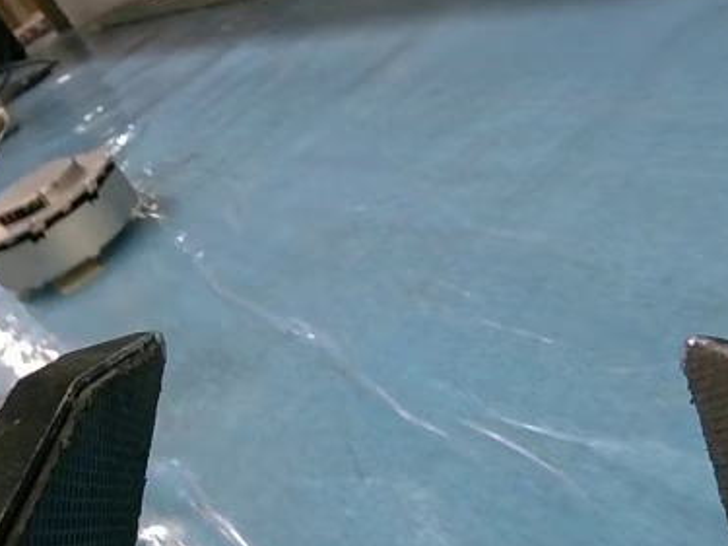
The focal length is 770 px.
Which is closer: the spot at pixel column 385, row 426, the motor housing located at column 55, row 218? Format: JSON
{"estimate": "spot at pixel column 385, row 426"}
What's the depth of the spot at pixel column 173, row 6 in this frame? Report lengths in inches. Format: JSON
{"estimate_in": 32.6}
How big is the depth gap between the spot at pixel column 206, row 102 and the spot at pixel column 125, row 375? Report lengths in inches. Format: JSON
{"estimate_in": 17.2}
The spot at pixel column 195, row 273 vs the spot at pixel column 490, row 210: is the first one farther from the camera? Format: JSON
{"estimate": true}
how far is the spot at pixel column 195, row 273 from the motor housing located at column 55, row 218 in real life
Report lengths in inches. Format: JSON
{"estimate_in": 3.6}
